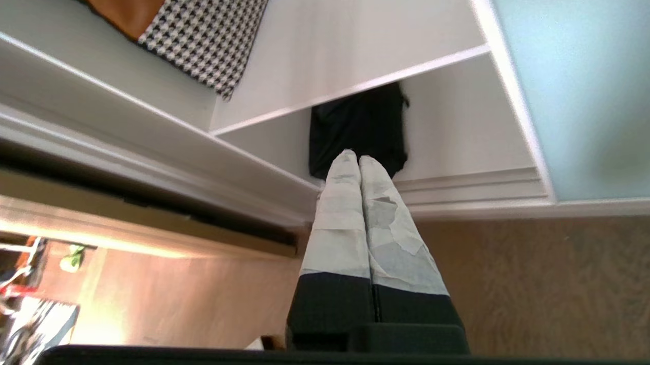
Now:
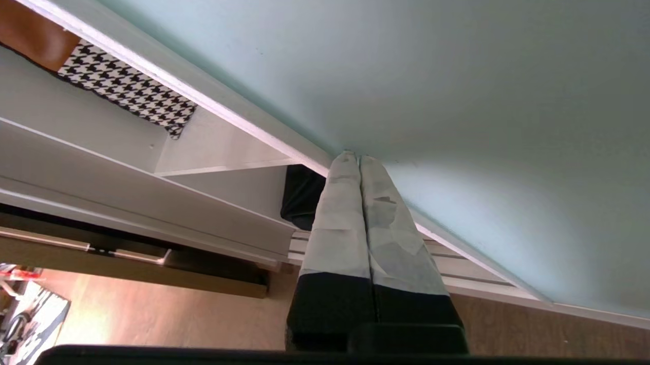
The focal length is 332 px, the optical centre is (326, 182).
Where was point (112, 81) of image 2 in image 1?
[181, 46]
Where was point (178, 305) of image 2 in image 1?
[203, 283]
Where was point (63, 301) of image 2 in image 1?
[71, 306]
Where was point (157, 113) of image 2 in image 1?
[215, 73]
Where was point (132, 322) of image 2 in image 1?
[155, 309]
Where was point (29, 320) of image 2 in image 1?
[31, 334]
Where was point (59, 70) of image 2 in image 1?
[140, 36]
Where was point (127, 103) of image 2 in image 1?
[191, 67]
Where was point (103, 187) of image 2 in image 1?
[169, 144]
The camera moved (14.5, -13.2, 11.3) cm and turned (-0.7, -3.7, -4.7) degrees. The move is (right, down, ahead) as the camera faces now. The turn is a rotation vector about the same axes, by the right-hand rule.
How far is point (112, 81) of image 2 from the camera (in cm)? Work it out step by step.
In image 1: (181, 46)
Lens distortion: small
Without the rotation = (181, 46) rotated by (0.7, 3.7, 4.7) degrees = (217, 34)
Disparity in x = 217 - 112 = 105 px
Pixels from centre = 217 - 326 = -109 px
Depth = (focal length × move right - pixels from centre × move ahead) / disparity = (332 × 14.5 - (-109) × 11.3) / 105 = (4814 - (-1231.7)) / 105 = 6045.7 / 105 = 57.6 cm
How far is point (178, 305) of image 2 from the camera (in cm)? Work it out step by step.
In image 1: (203, 283)
Lens distortion: small
Without the rotation = (203, 283) rotated by (0.7, 3.7, 4.7) degrees = (220, 267)
Disparity in x = 220 - 178 = 42 px
Pixels from centre = 220 - 326 = -106 px
Depth = (focal length × move right - pixels from centre × move ahead) / disparity = (332 × 14.5 - (-106) × 11.3) / 42 = (4814 - (-1197.8)) / 42 = 6011.8 / 42 = 143.1 cm
